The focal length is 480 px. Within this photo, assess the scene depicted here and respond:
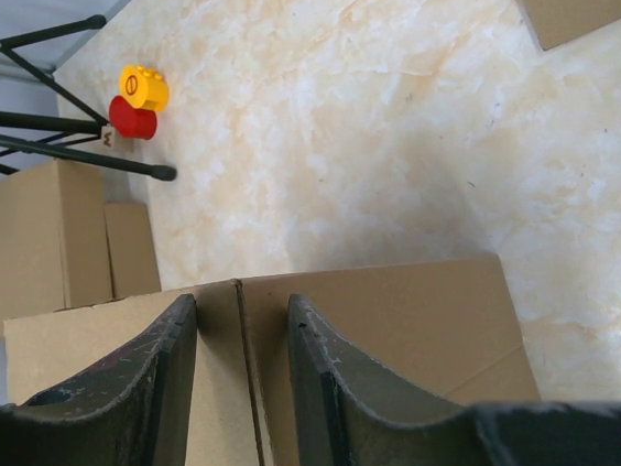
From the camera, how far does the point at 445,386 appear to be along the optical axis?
0.697 ft

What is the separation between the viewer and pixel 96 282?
1.629ft

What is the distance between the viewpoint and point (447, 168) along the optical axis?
1.201 ft

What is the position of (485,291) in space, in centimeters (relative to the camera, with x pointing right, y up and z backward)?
(10.1, -3.4, -29.1)

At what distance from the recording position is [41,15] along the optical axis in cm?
62.6

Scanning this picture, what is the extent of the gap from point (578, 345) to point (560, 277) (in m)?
0.04

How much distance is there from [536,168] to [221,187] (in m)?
0.30

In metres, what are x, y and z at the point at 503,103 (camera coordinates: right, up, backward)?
(0.131, 0.089, -0.343)

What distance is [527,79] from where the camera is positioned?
335 mm

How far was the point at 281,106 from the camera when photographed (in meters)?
0.45

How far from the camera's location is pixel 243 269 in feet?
1.60

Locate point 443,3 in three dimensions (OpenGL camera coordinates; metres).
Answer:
(0.097, 0.169, -0.364)

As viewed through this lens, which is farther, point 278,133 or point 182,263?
point 182,263

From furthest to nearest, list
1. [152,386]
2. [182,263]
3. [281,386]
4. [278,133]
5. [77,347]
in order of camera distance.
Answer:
[182,263]
[278,133]
[77,347]
[281,386]
[152,386]

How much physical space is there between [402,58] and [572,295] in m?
0.21

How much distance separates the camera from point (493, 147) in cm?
34.7

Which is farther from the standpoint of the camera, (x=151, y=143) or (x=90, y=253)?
(x=151, y=143)

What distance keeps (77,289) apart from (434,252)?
35.4 centimetres

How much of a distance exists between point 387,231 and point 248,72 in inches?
8.64

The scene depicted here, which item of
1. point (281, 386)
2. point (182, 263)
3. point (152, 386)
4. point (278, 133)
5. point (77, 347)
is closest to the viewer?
point (152, 386)

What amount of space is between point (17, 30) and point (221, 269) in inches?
19.13

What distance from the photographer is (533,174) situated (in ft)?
1.10
